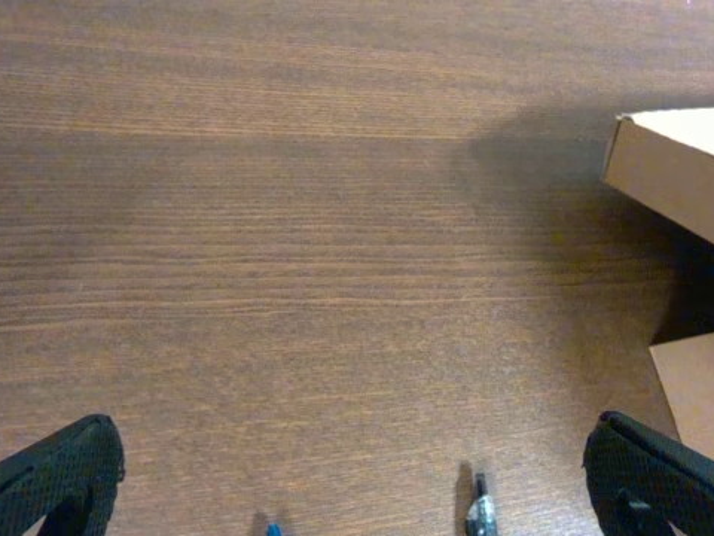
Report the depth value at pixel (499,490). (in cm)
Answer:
approximately 24.0 centimeters
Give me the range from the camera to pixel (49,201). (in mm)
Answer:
approximately 248 millimeters
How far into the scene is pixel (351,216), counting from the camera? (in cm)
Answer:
approximately 27.4 centimeters
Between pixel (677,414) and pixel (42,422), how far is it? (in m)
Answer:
approximately 0.324 meters
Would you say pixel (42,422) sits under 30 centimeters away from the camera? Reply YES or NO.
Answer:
YES
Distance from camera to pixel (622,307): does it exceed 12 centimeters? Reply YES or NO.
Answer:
YES
